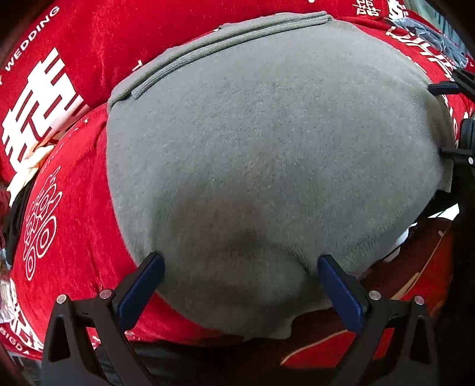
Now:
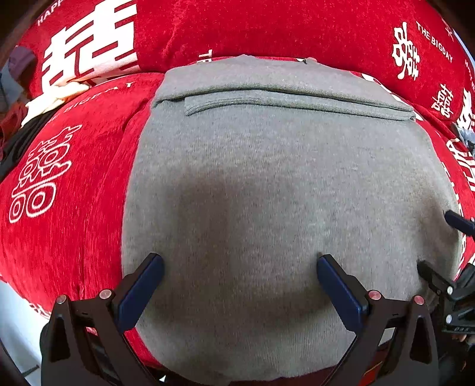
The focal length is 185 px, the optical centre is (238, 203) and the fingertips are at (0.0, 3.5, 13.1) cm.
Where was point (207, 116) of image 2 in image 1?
[152, 91]
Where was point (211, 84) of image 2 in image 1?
[145, 71]
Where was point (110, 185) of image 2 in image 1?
[97, 188]
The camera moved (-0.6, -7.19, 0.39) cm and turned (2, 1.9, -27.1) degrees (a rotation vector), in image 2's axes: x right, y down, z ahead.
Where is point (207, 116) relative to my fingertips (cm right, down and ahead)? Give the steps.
In image 1: (152, 91)
Lens distortion: too large to triangulate
Depth ≈ 16.6 cm
Right of the camera ≈ -3.0 cm
Down from the camera ≈ -8.6 cm
From the fingertips = (right, down, depth) − fingertips = (-3.0, -8.6, 16.6) − (0.0, 3.5, 13.1) = (-3.0, -12.1, 3.5) cm
Between the fingers? no
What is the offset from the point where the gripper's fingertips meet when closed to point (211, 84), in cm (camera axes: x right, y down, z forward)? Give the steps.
In image 1: (145, 71)
Lens distortion: too large to triangulate
Depth ≈ 17.5 cm
Right of the camera ≈ -3.0 cm
Down from the camera ≈ -13.5 cm
From the fingertips = (right, down, depth) − fingertips = (-3.0, -13.5, 17.5) − (0.0, 3.5, 13.1) = (-3.0, -17.0, 4.4) cm
Between the fingers? no
